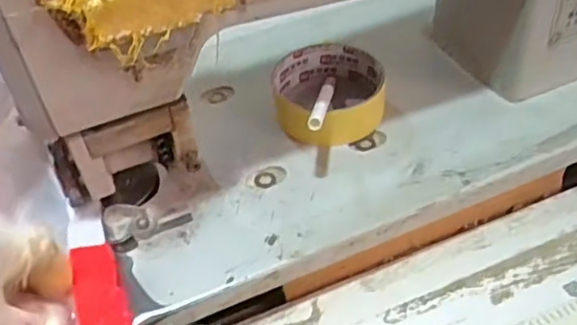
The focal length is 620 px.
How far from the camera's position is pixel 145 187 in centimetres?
41.5

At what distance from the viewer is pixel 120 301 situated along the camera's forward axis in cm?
32.7

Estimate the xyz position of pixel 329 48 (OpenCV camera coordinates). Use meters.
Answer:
(0.031, -0.086, 0.465)

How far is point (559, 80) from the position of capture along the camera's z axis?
455 mm

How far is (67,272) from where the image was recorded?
1.115ft

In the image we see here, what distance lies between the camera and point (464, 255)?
42.1 centimetres

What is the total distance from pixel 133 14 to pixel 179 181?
6.15 inches

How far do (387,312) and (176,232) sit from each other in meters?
0.142

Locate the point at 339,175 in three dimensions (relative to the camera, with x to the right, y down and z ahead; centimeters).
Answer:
(3.4, 0.9, 40.6)

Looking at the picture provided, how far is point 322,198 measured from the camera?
1.292ft

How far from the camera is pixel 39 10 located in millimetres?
274

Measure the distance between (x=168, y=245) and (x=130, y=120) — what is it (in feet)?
0.268

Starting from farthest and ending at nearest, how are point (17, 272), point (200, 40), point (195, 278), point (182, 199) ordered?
point (182, 199) → point (195, 278) → point (200, 40) → point (17, 272)

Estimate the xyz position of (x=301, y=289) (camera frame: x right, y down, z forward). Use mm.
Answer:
(8, 83, 404)

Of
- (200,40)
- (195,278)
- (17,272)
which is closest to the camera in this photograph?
(17,272)

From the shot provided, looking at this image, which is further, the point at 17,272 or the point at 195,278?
the point at 195,278

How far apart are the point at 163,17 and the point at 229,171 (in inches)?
5.93

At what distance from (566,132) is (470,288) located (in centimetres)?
12.5

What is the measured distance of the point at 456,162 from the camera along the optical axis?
16.01 inches

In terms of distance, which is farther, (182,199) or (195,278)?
(182,199)

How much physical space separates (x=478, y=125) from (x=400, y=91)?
65mm

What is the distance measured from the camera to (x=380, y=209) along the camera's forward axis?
1.260 ft
